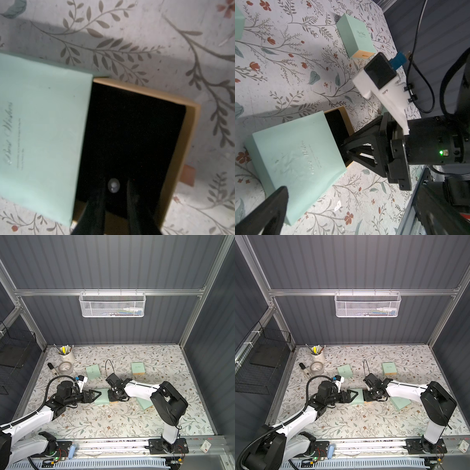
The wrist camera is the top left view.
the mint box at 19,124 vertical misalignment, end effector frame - Up 0.04 m
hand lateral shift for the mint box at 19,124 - Left 0.06 m
